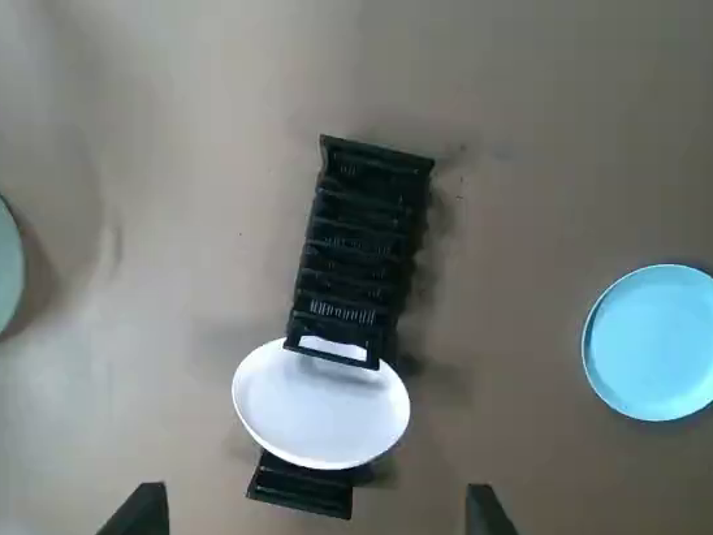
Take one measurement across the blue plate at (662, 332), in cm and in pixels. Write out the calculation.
Real span ≈ 18.4 cm
Opposite edges: (663, 264), (663, 419)
Apparent span = 419 − 264 = 155 px
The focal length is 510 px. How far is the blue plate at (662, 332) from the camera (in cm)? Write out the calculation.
Distance from the camera = focal length × real span ÷ apparent span = 510 × 18.4 ÷ 155 = 60.5 cm
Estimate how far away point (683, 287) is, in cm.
57.9
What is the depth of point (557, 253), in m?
0.585
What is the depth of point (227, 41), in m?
0.569
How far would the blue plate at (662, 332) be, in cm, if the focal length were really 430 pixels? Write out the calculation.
Distance from the camera = focal length × real span ÷ apparent span = 430 × 18.4 ÷ 155 = 51.0 cm
